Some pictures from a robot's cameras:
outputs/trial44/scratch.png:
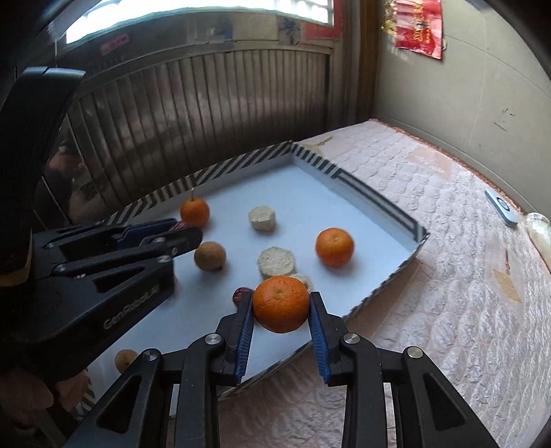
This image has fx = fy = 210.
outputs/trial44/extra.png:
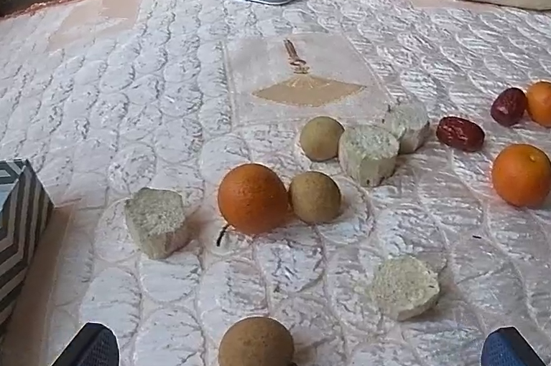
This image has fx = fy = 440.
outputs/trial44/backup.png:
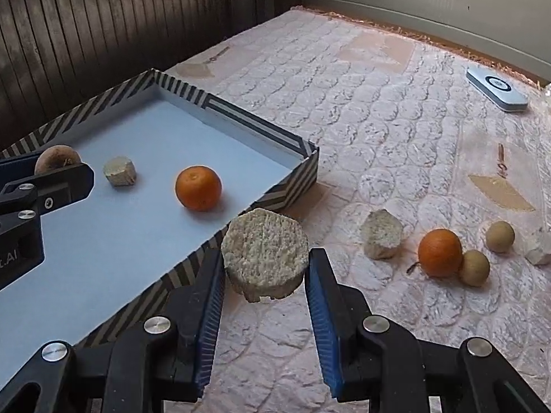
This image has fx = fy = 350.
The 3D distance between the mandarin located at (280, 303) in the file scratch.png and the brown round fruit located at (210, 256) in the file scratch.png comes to 91 millimetres.
